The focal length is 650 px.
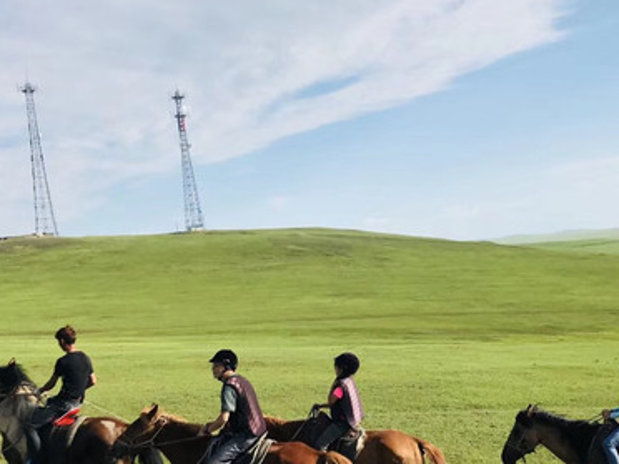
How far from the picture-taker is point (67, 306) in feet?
236

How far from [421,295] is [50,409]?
6115cm

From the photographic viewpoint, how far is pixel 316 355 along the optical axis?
3427cm

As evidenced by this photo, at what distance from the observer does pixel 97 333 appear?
53483 millimetres

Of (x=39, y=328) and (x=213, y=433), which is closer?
(x=213, y=433)

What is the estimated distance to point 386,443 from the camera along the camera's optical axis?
1108 centimetres

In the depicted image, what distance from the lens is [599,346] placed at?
1506 inches

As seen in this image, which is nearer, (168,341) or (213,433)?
(213,433)

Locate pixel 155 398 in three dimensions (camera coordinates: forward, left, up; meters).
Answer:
(24.06, 5.71, -6.23)

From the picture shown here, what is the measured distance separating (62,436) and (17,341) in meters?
37.3

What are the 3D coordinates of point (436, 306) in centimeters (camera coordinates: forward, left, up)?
(6305, -1248, -743)

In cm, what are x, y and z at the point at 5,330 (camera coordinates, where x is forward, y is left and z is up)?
(5819, 2695, -884)

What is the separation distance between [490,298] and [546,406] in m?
46.3

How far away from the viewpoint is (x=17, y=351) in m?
38.0

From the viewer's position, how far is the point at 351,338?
45.8 metres

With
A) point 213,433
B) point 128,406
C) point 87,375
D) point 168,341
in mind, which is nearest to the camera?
point 213,433

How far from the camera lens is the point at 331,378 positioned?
27709 millimetres

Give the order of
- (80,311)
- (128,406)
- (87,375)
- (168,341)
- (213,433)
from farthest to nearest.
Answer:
(80,311), (168,341), (128,406), (87,375), (213,433)

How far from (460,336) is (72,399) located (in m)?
37.7

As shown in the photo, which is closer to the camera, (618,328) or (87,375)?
(87,375)

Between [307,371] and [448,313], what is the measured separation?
32.6 m

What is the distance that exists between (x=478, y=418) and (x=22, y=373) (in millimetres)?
13868

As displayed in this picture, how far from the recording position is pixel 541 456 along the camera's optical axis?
17.5 meters
